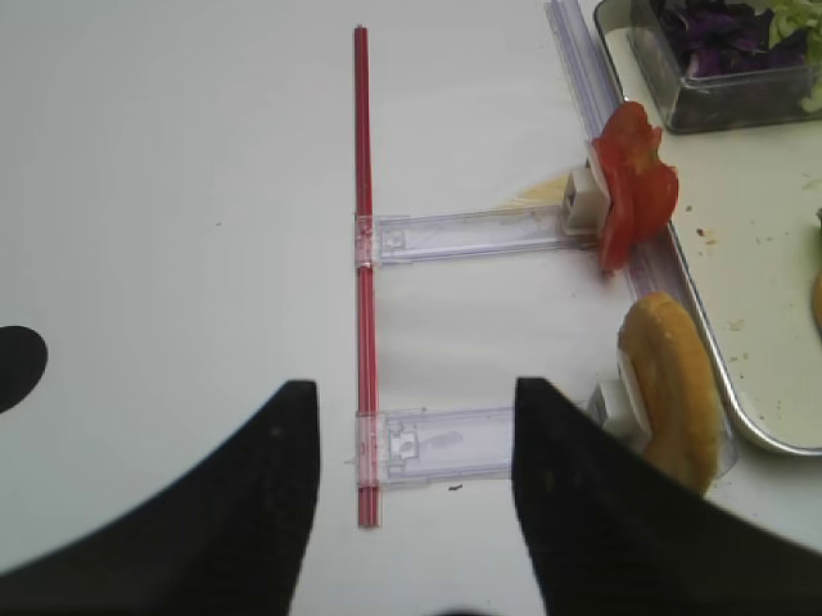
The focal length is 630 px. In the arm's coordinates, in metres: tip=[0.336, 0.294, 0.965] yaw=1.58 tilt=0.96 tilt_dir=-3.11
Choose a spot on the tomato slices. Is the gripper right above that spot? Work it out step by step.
Tomato slices: at (635, 194)
Where the gripper would land: (424, 586)
Gap right in the image: about 0.122 m
Gap up in the image: about 0.191 m
Image right, in the arm's axes = (cos(yaw), sin(yaw)) = (cos(1.58), sin(1.58)) = (-0.009, 1.000)
Image up, in the arm's axes = (-sin(yaw), cos(yaw)) = (-1.000, -0.009)
Move = gap right * image right + gap up * image up = 0.122 * (-0.009, 1.000) + 0.191 * (-1.000, -0.009) = (-0.192, 0.120) m
Target = tip + move = (0.336, 0.294) + (-0.192, 0.120) = (0.144, 0.414) m
Length of the move = sqrt((-0.192)^2 + 0.120^2) = 0.226 m
Lined up (within 0.02 m)? 0.226 >= 0.02, so no
